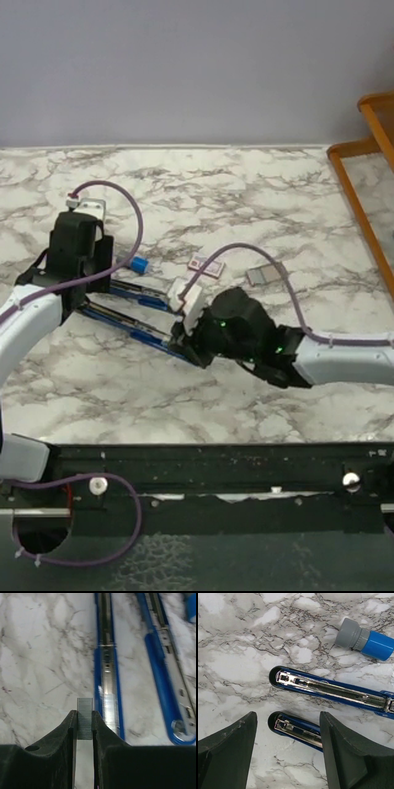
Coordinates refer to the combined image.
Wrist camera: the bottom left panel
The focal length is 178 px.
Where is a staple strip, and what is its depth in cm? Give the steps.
Pixel: (85, 709)
Edge pixels: (84, 698), (84, 739)
Apparent span = 739 - 698 = 41 px
True span ≈ 3.5 cm
Distance = focal length · true span / apparent span = 178 · 3.5 / 41 = 15.2 cm
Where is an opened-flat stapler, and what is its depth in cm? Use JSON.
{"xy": [108, 675], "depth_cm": 21.0}
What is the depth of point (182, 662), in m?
0.238
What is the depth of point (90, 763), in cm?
21.2
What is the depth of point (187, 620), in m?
0.253
